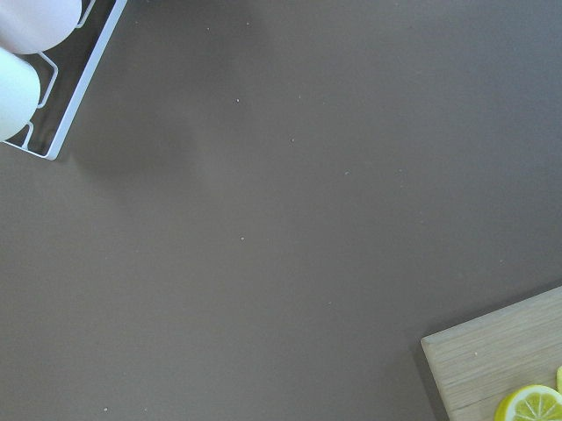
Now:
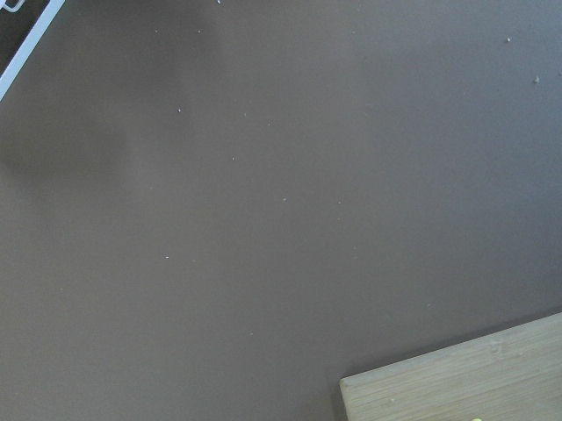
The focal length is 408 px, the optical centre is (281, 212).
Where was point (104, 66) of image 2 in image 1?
[165, 68]
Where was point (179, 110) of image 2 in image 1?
[240, 99]
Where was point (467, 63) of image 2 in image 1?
out of view
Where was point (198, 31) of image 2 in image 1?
[247, 22]
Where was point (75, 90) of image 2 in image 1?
[142, 95]
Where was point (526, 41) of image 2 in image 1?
out of view
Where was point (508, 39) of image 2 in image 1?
out of view
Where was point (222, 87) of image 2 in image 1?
[276, 72]
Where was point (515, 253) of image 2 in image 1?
out of view
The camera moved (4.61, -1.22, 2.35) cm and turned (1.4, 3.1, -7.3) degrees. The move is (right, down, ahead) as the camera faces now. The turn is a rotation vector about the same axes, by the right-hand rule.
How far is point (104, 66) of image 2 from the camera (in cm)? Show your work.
Match in image 1: (165, 68)
Lens distortion: small
With the camera's turn undone = (165, 68) rotated by (-1.4, -3.1, 7.3) degrees = (161, 62)
Shift in x = 161 - 104 = 57 px
Pixels from centre = 161 - 281 = -120 px
Depth = (focal length × move right - pixels from centre × move ahead) / shift = (408 × 4.61 - (-120) × 2.35) / 57 = (1880.88 - (-282)) / 57 = 2162.88 / 57 = 37.9 cm
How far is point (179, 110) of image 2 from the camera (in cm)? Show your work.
Match in image 1: (240, 99)
Lens distortion: small
With the camera's turn undone = (240, 99) rotated by (-1.4, -3.1, 7.3) degrees = (232, 103)
Shift in x = 232 - 179 = 53 px
Pixels from centre = 232 - 281 = -49 px
Depth = (focal length × move right - pixels from centre × move ahead) / shift = (408 × 4.61 - (-49) × 2.35) / 53 = (1880.88 - (-115.15)) / 53 = 1996.03 / 53 = 37.7 cm
